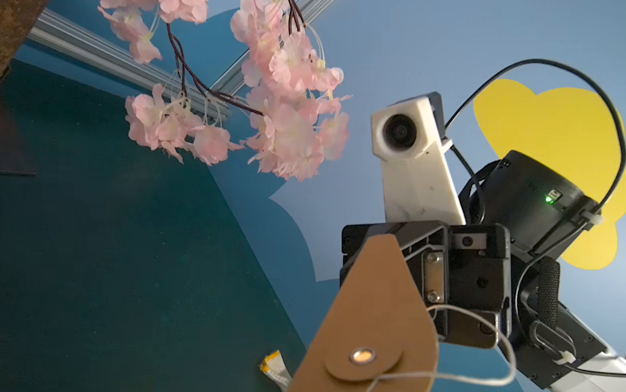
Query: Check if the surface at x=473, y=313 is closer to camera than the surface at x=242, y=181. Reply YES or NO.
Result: YES
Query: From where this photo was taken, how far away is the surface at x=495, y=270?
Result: 7.9 inches
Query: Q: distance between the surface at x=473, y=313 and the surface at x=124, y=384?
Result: 12.9 inches
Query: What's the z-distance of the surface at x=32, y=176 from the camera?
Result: 13.4 inches
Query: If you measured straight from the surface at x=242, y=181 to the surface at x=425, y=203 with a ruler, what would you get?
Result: 22.8 inches
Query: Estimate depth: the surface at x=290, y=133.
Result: 10.2 inches
